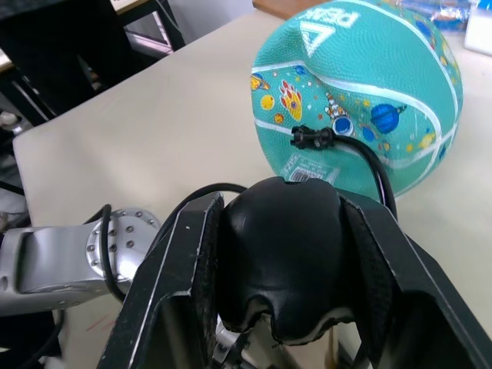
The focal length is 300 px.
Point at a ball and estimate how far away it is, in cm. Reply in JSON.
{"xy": [364, 69], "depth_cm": 21.0}
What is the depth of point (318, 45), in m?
0.225
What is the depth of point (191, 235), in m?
0.069
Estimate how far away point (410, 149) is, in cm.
21.0
